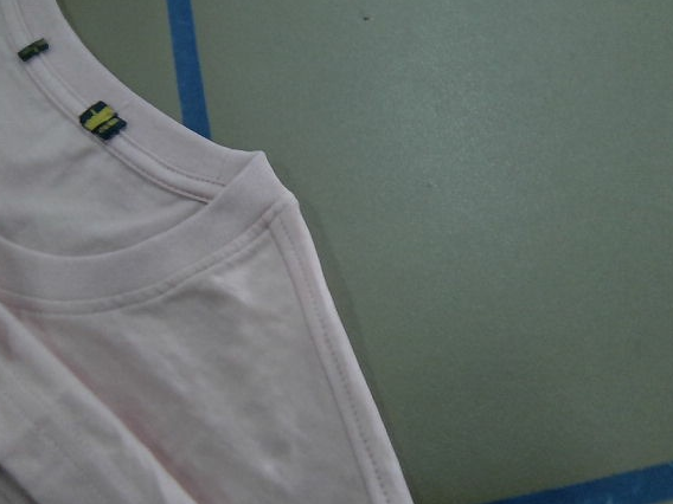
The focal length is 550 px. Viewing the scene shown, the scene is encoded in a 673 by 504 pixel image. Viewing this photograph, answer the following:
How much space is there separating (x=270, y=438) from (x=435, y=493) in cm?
5.2

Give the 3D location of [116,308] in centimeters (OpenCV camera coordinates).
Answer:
(-7.5, 1.9, 18.7)

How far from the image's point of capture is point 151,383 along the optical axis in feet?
0.581

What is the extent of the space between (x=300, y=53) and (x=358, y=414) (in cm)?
14.0

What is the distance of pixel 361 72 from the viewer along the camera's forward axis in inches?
8.43

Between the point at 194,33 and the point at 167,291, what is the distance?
0.362 feet

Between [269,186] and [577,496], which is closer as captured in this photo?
[577,496]

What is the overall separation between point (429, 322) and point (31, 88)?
0.601 feet

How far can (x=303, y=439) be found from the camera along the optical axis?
169 millimetres

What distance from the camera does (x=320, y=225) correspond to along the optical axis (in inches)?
7.64

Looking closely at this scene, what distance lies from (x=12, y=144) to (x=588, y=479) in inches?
9.21

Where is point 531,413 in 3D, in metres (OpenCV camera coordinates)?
(0.060, 0.050, 0.168)

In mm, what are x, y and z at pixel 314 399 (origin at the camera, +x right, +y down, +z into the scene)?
(-7, 47, 172)

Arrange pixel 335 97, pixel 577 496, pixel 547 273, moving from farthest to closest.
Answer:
pixel 335 97, pixel 547 273, pixel 577 496

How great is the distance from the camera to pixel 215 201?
0.647 ft

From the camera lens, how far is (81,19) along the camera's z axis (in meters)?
0.232

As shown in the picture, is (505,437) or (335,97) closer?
(505,437)

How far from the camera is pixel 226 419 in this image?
0.564ft

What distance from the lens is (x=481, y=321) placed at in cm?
17.9

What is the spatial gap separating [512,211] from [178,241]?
0.386 feet

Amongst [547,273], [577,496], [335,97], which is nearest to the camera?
[577,496]

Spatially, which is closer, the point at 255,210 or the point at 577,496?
the point at 577,496

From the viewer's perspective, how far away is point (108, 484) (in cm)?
16.3
